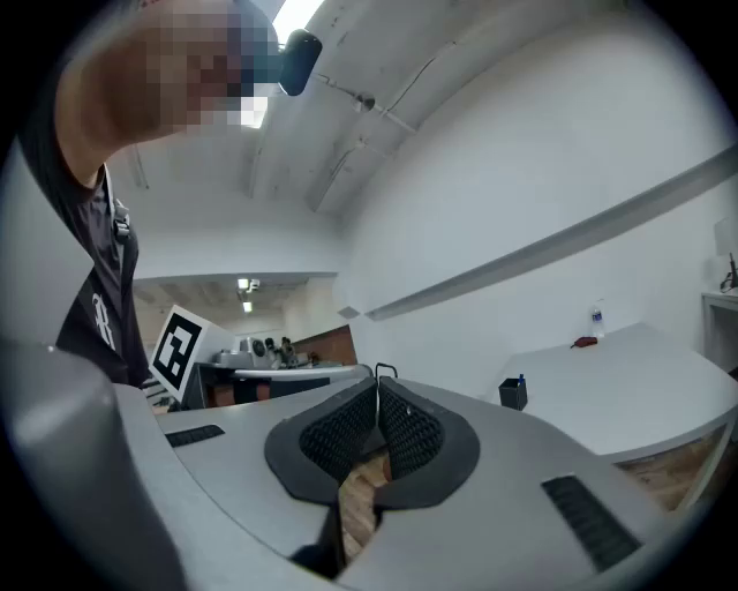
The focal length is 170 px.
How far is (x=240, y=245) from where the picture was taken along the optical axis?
4.972 ft

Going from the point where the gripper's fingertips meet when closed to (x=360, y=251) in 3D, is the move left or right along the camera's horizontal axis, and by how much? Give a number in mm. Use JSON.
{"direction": "left", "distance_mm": 136}

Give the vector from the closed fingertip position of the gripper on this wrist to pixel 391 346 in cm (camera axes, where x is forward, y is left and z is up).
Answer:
(179.9, -22.1, -55.8)

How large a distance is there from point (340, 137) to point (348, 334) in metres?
2.550

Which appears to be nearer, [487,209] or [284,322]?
[487,209]

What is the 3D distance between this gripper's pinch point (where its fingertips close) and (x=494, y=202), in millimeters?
1310

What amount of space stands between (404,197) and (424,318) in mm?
1127

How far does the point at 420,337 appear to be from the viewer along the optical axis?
1603 mm

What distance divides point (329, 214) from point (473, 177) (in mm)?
1870

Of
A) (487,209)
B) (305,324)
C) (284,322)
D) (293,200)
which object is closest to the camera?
(487,209)

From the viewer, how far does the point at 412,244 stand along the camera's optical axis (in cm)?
145.0

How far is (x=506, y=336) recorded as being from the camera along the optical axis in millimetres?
1027

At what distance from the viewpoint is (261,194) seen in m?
1.756

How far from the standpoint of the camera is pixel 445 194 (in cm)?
117.2

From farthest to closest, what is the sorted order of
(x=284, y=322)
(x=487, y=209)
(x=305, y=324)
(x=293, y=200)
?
(x=284, y=322) > (x=305, y=324) > (x=293, y=200) > (x=487, y=209)

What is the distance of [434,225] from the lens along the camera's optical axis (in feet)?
4.184

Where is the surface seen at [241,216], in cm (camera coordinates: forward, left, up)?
(158.3, 146.5, 85.5)

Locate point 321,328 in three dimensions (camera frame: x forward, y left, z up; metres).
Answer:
(3.146, 0.963, -0.668)

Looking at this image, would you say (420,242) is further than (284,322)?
No

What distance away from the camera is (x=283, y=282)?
3677mm

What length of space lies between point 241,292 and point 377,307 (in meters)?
3.274

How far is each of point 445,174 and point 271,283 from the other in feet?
12.670

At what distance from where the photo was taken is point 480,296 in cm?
117.1

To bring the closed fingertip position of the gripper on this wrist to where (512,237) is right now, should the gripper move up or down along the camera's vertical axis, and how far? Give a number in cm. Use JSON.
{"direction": "up", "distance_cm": 39.2}

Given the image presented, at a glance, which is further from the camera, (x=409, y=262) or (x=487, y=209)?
(x=409, y=262)

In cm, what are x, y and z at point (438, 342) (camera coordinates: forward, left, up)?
(145.8, -58.8, -44.0)

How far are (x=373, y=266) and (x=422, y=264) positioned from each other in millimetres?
625
